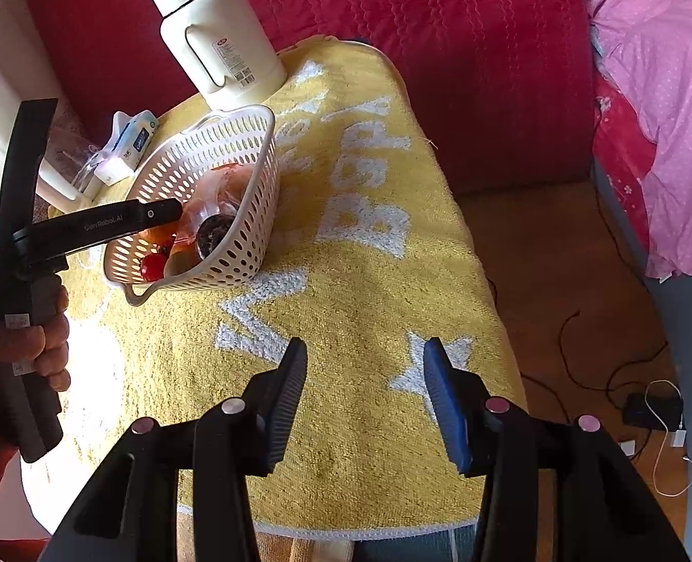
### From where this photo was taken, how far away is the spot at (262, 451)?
7.0cm.

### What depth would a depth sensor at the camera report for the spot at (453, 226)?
21.4cm.

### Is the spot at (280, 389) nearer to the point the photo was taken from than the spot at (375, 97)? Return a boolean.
True

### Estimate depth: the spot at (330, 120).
29.8cm.

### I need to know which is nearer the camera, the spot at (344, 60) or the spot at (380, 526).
The spot at (380, 526).

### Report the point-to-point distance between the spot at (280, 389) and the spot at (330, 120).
28.7cm.

